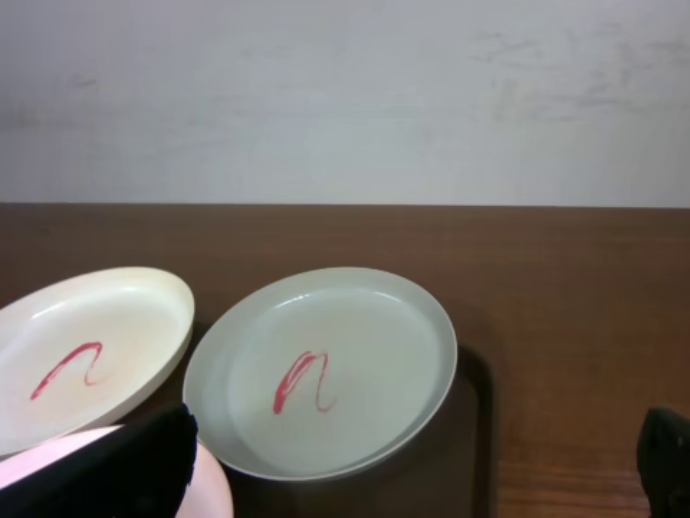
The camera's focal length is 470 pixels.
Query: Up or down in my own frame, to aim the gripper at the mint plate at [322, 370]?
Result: Down
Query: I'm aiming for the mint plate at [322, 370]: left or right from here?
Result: Left
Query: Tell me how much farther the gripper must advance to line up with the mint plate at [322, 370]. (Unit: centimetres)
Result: 21.8 cm
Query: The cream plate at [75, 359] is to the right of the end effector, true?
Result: No
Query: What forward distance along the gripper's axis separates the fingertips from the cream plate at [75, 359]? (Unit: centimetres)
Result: 23.8 cm
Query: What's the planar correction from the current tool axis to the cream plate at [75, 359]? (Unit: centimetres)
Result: Left by 28.1 cm, down by 16.3 cm
